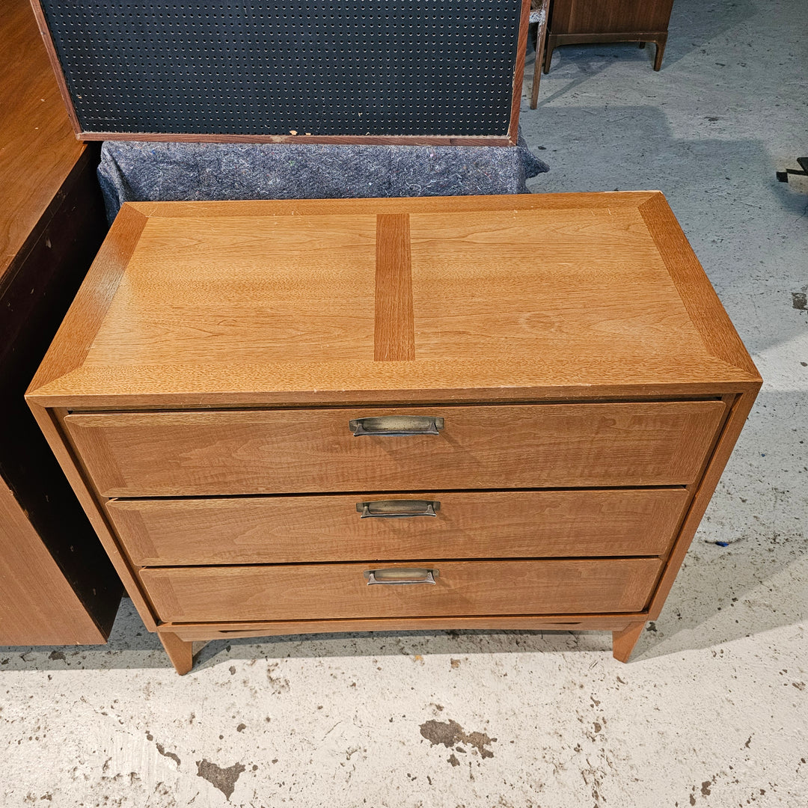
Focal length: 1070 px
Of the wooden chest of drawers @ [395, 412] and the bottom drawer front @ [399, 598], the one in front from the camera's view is the wooden chest of drawers.
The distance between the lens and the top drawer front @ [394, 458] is 1.42 meters.
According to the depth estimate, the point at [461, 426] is 1.38 meters from the camera.
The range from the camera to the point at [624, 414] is 1.38 meters.
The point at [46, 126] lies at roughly 1.75 meters from the camera.
